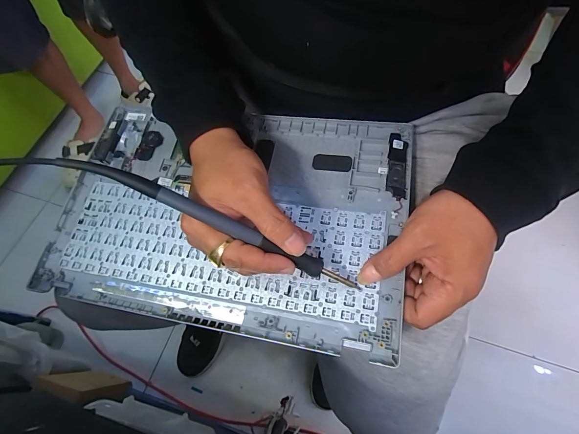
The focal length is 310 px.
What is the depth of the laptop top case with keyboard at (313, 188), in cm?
32.1
